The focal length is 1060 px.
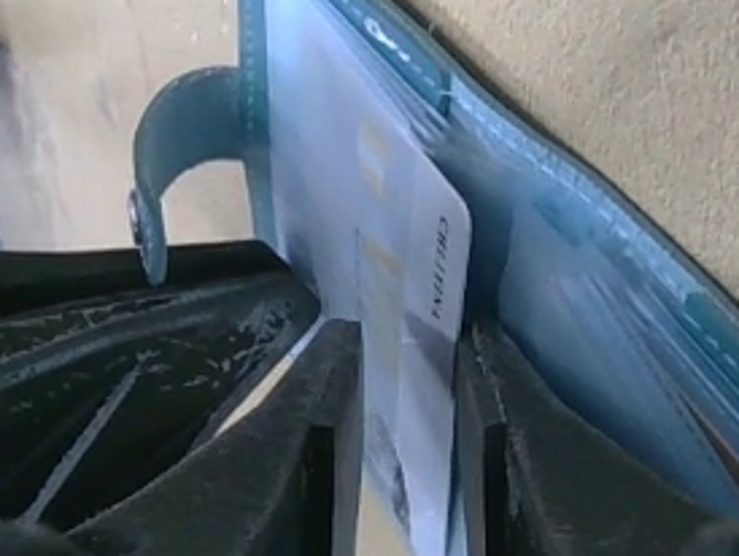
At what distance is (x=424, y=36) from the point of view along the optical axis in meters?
0.140

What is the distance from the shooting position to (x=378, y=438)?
0.189 metres

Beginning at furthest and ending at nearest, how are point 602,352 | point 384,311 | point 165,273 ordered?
point 165,273, point 384,311, point 602,352

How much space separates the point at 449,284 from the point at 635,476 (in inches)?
2.31

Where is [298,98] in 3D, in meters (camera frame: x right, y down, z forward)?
(-0.012, -0.029, 0.174)

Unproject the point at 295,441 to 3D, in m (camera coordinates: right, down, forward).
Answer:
(-0.007, 0.015, 0.099)

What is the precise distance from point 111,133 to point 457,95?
0.208 metres

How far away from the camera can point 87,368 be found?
17.4 cm

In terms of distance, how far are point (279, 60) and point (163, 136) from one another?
2.6 centimetres

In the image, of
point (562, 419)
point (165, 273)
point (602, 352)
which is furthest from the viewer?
point (165, 273)

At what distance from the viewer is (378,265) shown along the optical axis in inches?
6.48

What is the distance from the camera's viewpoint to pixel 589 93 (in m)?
0.119

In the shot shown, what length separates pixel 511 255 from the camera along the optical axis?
13.6 cm

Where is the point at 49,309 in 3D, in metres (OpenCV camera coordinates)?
(-0.054, 0.005, 0.182)

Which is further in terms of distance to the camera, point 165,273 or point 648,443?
point 165,273

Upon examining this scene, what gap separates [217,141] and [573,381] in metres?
0.091

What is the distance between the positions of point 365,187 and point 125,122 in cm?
16.3

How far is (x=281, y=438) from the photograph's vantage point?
0.099 m

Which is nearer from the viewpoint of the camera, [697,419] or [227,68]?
[697,419]

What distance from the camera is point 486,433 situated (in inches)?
3.99

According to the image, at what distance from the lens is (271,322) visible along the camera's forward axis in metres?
0.194

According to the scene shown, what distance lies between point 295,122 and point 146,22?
0.309 ft
